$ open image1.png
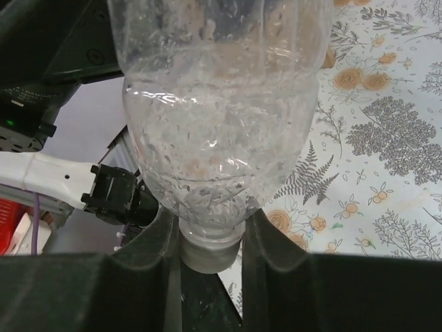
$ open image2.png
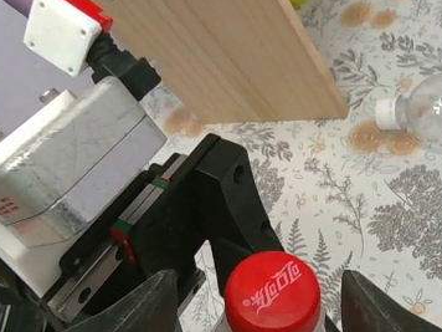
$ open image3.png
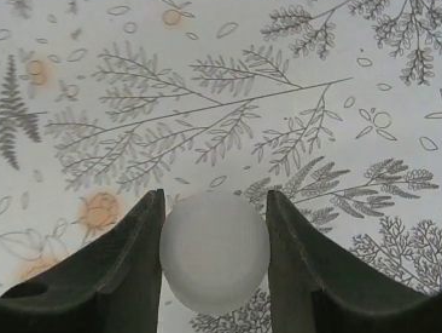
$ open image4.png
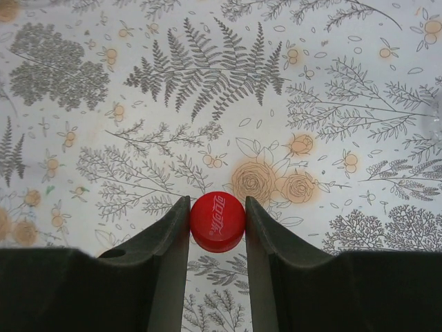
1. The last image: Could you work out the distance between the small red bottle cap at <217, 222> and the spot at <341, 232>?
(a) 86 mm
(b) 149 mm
b
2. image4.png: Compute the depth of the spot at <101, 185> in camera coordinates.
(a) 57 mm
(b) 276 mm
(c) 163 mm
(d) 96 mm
b
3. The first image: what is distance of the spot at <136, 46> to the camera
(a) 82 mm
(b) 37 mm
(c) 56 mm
a
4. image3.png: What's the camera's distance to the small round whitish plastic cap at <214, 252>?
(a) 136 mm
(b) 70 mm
a
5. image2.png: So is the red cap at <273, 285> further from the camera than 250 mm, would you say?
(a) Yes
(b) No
b
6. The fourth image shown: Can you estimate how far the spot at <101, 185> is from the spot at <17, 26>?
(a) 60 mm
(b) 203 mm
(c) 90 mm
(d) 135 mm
b
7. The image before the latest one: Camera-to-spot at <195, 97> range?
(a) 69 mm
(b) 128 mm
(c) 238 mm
c
